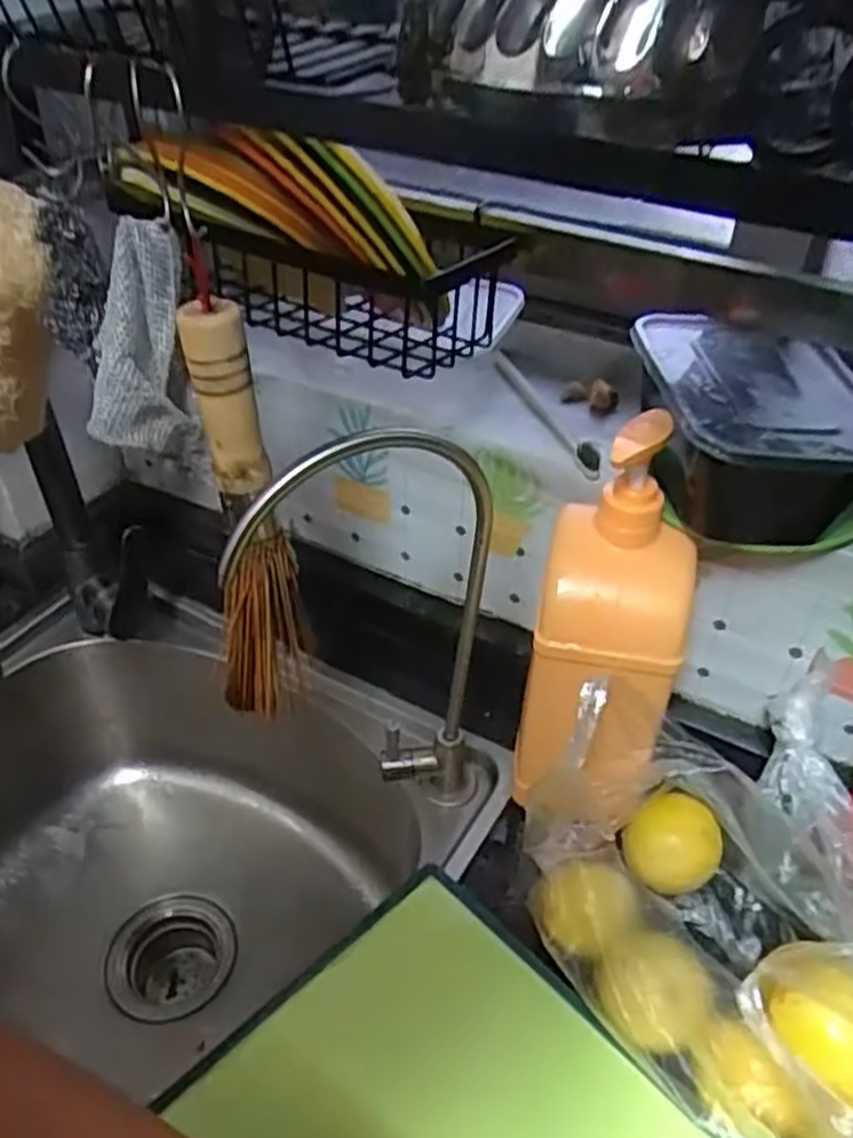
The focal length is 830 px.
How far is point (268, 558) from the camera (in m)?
0.431
